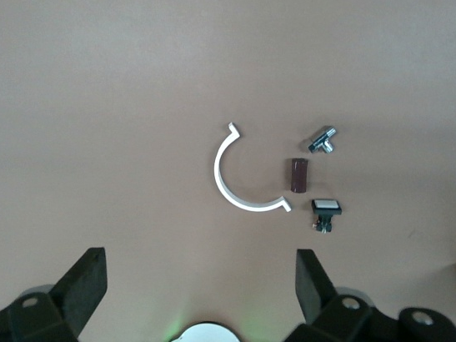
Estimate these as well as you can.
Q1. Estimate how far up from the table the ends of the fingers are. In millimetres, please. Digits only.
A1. 456

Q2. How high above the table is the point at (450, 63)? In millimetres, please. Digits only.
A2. 0

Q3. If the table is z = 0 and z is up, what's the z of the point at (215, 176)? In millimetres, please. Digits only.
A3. 20

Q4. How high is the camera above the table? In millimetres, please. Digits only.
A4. 602

